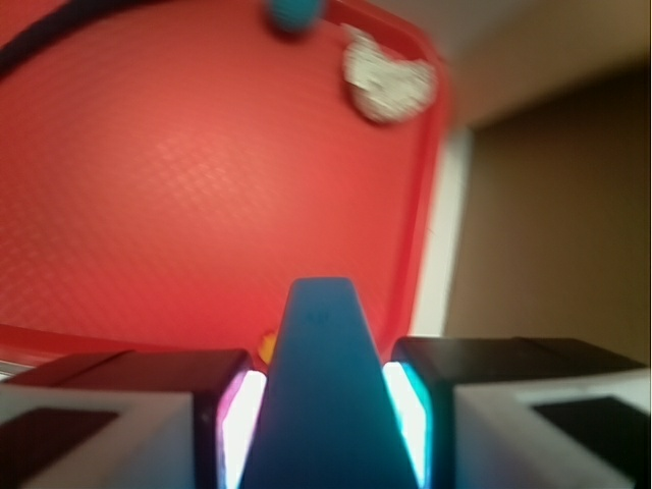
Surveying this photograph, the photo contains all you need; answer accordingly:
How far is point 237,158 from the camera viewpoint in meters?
0.242

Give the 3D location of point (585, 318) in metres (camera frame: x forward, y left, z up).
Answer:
(0.204, -0.178, -0.045)

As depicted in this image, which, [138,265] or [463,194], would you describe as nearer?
[138,265]

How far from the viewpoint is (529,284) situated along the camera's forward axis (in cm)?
24.4

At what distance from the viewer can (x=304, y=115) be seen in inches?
10.05

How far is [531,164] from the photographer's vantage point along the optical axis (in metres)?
0.255

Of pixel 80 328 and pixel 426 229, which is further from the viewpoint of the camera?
pixel 426 229

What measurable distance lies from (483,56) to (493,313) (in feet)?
0.699

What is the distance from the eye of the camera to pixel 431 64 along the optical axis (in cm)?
28.2

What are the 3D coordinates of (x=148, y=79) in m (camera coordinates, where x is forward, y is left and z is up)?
(0.223, 0.111, 0.116)

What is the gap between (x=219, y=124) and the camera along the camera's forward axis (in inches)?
9.35

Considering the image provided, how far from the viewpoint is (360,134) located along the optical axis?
0.270m

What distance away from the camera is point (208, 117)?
0.772 ft

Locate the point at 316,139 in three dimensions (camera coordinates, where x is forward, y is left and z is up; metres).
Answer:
(0.259, -0.005, 0.085)

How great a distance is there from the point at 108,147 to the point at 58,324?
4.80 inches

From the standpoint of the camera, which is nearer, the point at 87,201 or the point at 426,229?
the point at 87,201

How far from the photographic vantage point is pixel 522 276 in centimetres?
25.0

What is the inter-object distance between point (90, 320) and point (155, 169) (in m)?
0.110

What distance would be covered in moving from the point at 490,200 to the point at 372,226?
108mm

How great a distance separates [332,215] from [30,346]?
0.226 meters

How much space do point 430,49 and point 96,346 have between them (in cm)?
34.8
